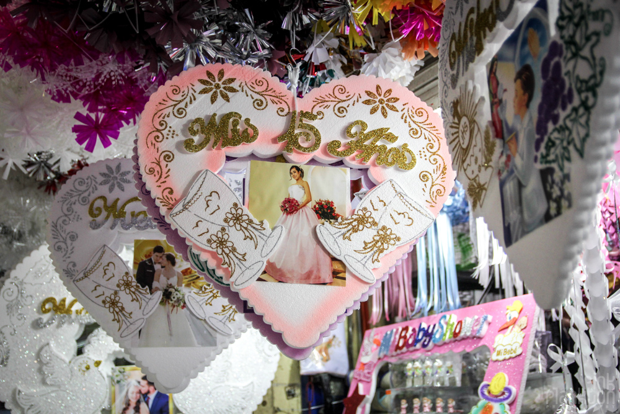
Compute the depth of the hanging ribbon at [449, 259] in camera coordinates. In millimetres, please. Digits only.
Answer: 1787
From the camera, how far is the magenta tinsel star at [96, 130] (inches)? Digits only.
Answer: 58.5
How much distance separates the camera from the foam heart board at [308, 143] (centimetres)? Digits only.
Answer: 117.2
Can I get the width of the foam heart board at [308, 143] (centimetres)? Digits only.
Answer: 42.3
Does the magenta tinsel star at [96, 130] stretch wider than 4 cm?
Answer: yes
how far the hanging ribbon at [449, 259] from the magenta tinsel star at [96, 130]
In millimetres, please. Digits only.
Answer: 786
